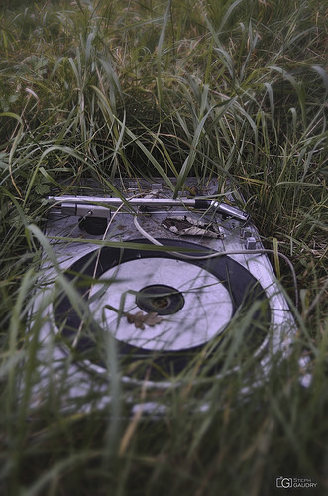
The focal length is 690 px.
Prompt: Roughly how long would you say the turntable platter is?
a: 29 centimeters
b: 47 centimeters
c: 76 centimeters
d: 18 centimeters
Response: a

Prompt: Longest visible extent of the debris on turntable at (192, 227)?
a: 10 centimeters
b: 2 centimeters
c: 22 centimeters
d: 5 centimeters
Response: a

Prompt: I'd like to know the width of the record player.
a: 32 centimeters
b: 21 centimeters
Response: a

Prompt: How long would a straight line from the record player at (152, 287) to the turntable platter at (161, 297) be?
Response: 3 centimeters

